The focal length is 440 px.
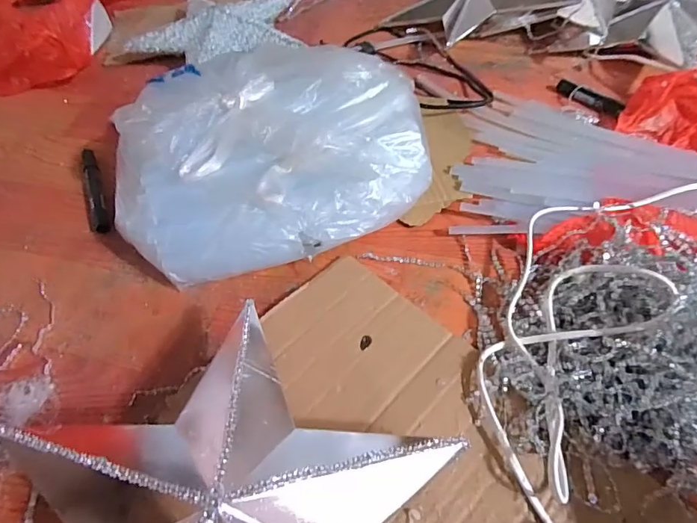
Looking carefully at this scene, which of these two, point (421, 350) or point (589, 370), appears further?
point (421, 350)

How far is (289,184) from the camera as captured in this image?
37.3cm

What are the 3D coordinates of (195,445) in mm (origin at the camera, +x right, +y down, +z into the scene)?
(-82, 99, 229)

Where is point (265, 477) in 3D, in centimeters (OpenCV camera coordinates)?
(-4.0, 10.2, 20.5)

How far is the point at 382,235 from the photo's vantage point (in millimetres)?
429

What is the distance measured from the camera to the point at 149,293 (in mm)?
385

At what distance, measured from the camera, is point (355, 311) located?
372 mm

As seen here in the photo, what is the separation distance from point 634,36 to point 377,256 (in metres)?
0.482

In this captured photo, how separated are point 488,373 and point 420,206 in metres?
0.184

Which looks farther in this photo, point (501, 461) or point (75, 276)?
point (75, 276)

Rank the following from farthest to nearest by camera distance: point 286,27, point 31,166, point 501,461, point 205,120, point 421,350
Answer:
point 286,27 → point 31,166 → point 205,120 → point 421,350 → point 501,461

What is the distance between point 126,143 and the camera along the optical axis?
1.249 ft

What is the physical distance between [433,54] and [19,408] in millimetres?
627

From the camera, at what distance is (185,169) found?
14.15 inches

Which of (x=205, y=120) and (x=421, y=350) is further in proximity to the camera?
(x=205, y=120)

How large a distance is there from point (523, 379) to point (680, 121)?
38.9 centimetres

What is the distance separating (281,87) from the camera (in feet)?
1.376

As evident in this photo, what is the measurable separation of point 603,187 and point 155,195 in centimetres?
42.2

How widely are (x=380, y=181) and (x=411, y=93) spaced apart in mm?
109

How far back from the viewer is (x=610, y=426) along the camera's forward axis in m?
0.301

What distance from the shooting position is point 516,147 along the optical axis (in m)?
0.507

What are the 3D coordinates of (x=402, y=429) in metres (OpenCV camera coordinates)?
(0.037, 0.118, 0.315)

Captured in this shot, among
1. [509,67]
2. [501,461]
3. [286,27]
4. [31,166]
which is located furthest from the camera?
[286,27]
